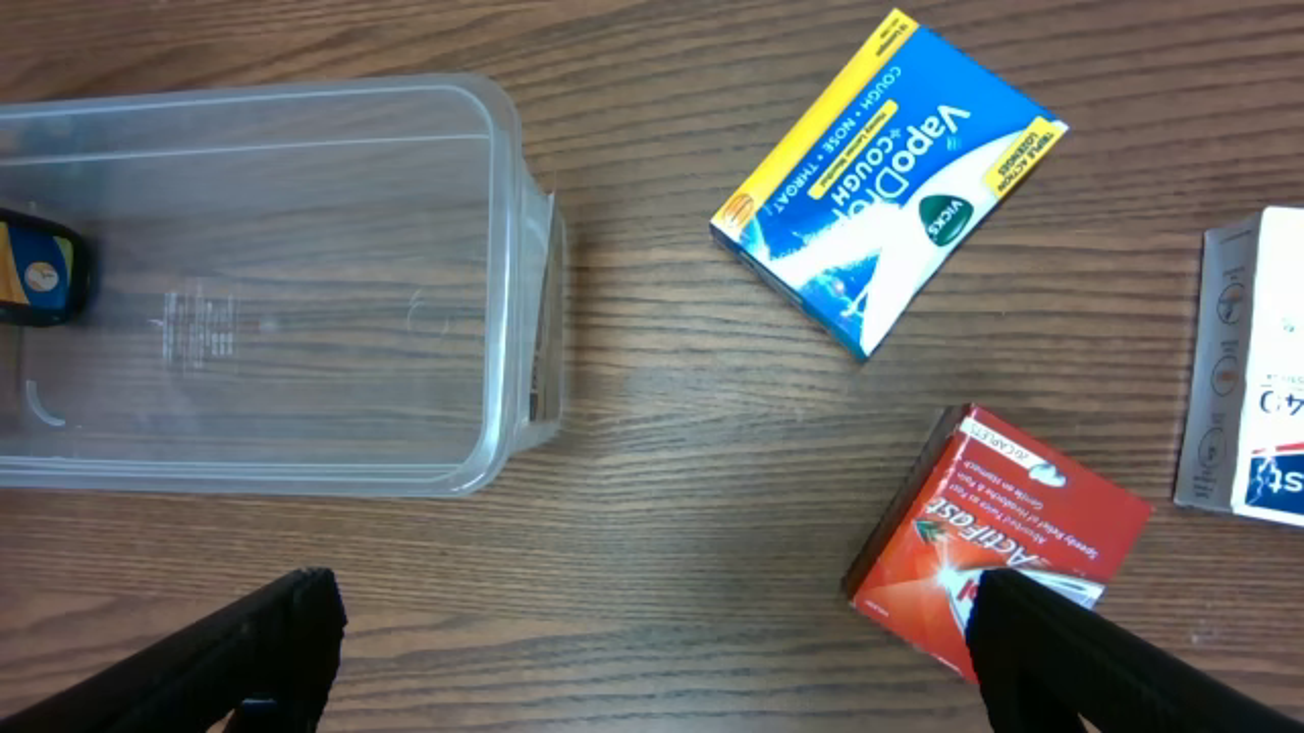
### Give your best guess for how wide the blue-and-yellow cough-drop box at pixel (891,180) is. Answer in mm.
76 millimeters

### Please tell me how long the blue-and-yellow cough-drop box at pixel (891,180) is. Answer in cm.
11.2 centimeters

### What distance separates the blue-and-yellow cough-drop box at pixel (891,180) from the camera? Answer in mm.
249 millimeters

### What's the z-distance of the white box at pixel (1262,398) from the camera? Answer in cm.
21.8 centimeters

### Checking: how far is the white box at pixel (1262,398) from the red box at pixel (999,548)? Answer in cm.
9.8 centimeters

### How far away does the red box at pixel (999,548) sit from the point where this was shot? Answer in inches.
9.1 inches

